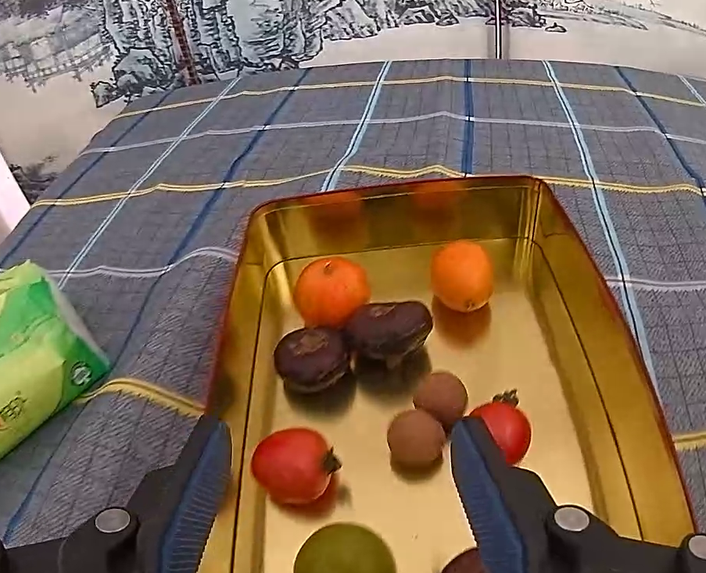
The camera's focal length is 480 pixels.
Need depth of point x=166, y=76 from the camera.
71.0 cm
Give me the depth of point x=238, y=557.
17.7 cm
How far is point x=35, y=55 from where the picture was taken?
65.1 cm
